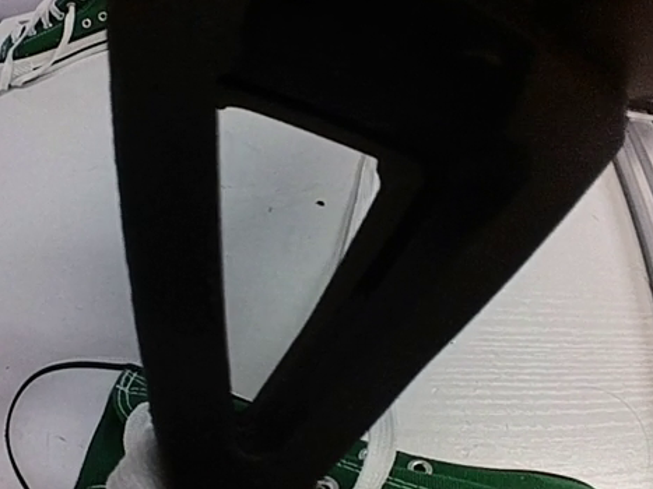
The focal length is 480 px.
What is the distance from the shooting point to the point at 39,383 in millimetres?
168

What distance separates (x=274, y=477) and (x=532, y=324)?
0.193 meters

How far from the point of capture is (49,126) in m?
0.344

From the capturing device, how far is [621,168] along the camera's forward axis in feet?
0.897

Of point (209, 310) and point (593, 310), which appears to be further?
point (593, 310)

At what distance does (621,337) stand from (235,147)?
256 millimetres

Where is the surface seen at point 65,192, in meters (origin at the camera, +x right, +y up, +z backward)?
(-0.180, 0.038, -0.294)

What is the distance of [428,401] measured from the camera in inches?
7.86

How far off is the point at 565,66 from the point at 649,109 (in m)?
0.341

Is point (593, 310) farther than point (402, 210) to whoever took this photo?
Yes

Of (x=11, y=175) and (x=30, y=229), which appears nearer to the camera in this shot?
(x=30, y=229)

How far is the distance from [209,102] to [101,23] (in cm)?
44.6

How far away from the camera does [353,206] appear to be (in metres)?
0.268

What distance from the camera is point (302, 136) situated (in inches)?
12.05

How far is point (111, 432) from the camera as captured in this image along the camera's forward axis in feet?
0.499

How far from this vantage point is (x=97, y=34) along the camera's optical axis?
1.280 feet

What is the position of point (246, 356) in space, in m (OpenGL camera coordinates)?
(-0.037, -0.053, -0.216)

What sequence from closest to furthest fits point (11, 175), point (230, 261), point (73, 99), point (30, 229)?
point (230, 261) < point (30, 229) < point (11, 175) < point (73, 99)

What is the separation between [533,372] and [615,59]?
0.628 ft

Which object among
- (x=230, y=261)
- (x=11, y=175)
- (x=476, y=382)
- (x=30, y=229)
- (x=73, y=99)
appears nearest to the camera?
(x=476, y=382)

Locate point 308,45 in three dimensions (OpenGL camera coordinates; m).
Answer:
(-0.001, 0.019, -0.042)

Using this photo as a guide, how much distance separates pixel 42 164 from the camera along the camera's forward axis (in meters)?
0.315

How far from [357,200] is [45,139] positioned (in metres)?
0.260
